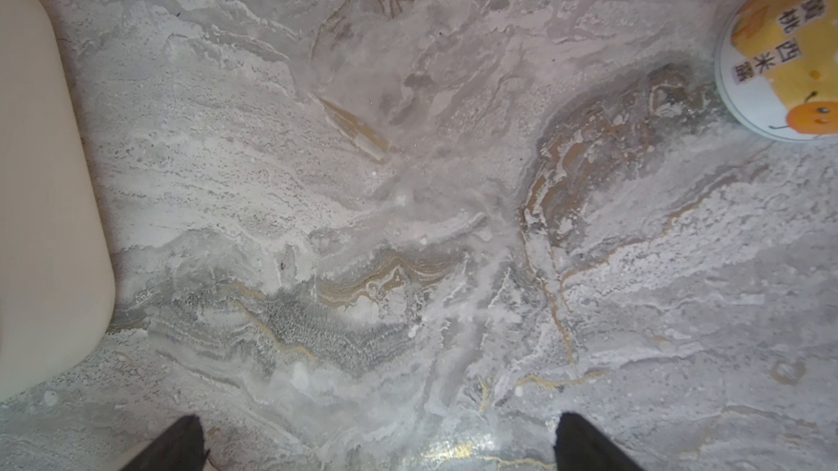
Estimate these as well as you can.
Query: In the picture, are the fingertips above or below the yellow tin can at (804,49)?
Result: The fingertips appear below the yellow tin can at (804,49) in the picture.
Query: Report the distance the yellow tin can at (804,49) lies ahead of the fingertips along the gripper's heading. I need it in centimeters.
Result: Estimated 9.3 centimeters.
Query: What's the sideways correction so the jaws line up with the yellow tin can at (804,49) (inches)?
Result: 6.5 inches to the right or so.
